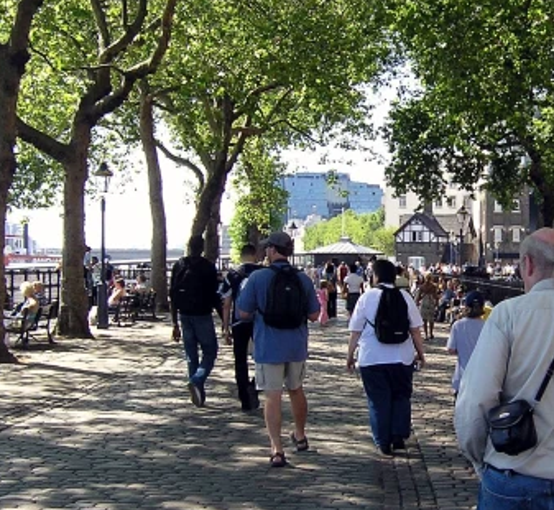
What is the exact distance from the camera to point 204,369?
13628 mm

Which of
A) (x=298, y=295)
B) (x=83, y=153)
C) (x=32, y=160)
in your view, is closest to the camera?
(x=298, y=295)

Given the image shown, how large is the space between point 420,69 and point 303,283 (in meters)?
13.5

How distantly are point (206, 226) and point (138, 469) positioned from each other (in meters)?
28.7

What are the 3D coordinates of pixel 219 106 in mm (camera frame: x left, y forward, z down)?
(1981, 40612, -5131)

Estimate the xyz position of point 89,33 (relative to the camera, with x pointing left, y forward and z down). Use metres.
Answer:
(4.76, 30.01, -5.61)

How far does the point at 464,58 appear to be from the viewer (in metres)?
19.3

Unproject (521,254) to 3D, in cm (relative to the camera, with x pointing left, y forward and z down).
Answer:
(-99, 472, 0)

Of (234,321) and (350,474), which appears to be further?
(234,321)

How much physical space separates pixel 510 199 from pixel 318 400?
2562 centimetres

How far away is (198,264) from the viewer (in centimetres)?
1331

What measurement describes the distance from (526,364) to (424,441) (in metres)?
7.48

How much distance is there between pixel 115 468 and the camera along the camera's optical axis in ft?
32.3

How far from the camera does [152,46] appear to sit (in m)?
30.0

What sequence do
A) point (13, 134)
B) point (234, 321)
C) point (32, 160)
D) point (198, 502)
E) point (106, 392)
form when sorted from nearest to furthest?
point (198, 502), point (234, 321), point (106, 392), point (13, 134), point (32, 160)

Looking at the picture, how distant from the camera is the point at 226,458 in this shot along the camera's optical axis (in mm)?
10298

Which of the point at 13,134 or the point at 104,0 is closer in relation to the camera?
the point at 13,134

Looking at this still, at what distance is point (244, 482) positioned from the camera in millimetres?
9129

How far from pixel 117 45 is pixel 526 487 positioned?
63.9 ft

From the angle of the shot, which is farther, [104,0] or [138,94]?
[138,94]

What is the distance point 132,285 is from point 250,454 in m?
31.1

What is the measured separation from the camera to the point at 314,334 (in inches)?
1174

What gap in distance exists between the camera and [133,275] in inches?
1875
